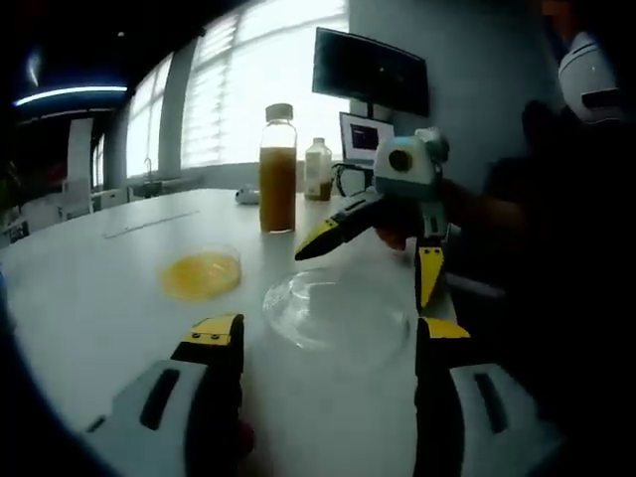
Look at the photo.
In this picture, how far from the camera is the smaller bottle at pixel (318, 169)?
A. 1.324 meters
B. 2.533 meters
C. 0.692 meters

C. 0.692 meters

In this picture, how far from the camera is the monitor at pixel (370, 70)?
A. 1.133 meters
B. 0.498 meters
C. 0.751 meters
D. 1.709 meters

C. 0.751 meters

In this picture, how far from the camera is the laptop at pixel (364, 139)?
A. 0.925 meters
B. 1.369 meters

A. 0.925 meters

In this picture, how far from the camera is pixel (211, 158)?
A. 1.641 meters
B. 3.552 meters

A. 1.641 meters

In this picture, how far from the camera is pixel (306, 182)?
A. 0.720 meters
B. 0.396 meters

A. 0.720 meters

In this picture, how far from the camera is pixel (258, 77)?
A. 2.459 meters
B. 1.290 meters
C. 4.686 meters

B. 1.290 meters

